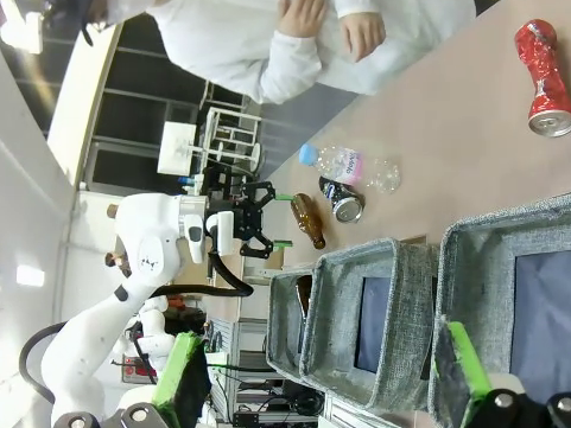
the spot at pixel x=73, y=255 vs the spot at pixel x=44, y=152 nearer ... the spot at pixel x=44, y=152
Euclidean distance the spot at pixel x=73, y=255 to the spot at pixel x=44, y=152 ... 6 feet
more distant: the spot at pixel x=284, y=5 or the spot at pixel x=103, y=206 ... the spot at pixel x=103, y=206
